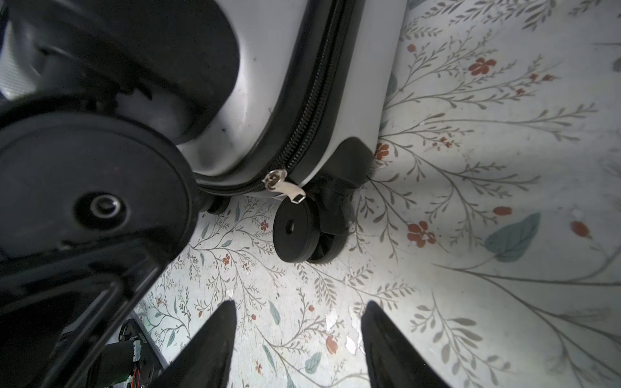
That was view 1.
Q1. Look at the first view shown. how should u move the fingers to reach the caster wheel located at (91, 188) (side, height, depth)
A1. left by 6.4 centimetres, up by 5.7 centimetres, back by 0.1 centimetres

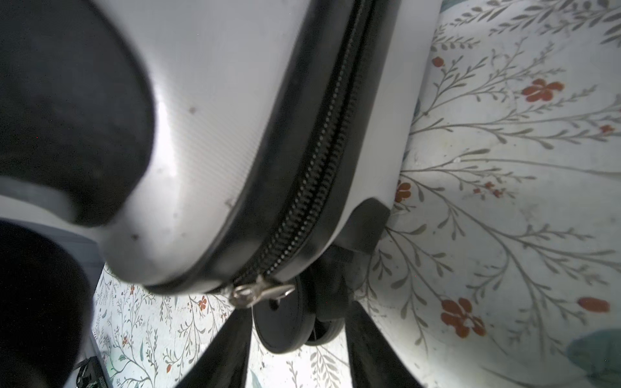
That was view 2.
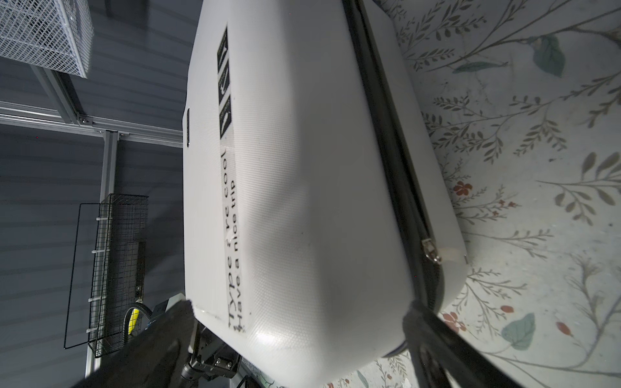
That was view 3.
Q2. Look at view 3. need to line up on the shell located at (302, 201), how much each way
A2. right by 0.3 centimetres, up by 3.3 centimetres

